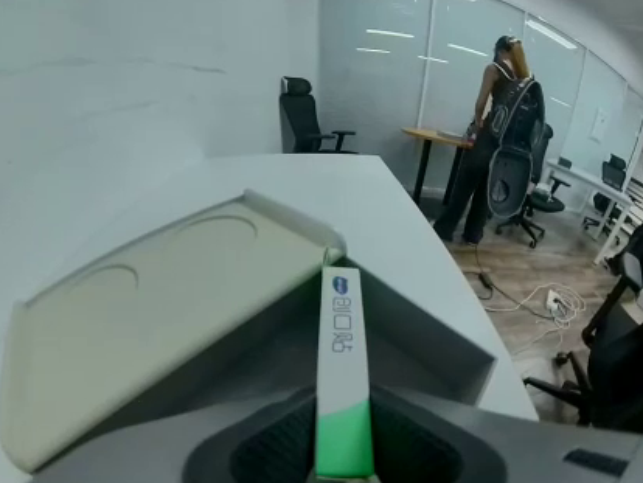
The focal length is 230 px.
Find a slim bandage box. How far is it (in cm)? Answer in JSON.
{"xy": [342, 345], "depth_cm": 11.1}
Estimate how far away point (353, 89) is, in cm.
182.7
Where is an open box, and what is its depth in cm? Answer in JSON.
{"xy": [152, 330], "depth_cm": 9.9}
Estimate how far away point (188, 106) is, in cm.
48.9
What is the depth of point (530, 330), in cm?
106.3
